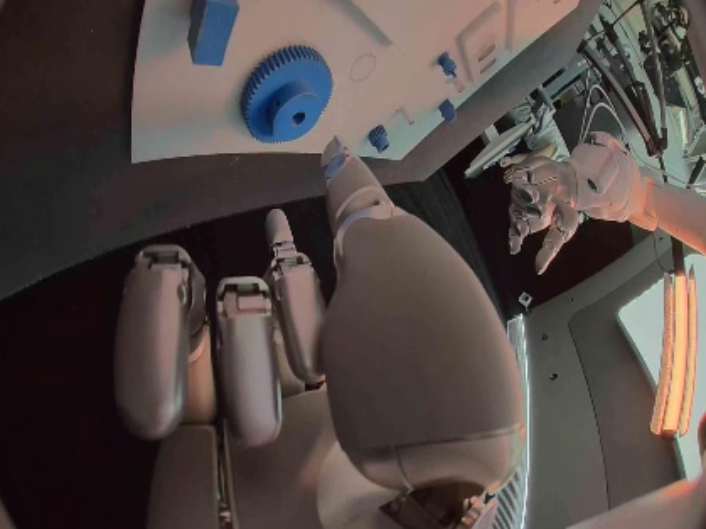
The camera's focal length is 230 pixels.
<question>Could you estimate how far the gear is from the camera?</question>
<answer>About 4.4 inches.</answer>
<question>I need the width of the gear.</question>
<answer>Best guess: 2.2 inches.</answer>
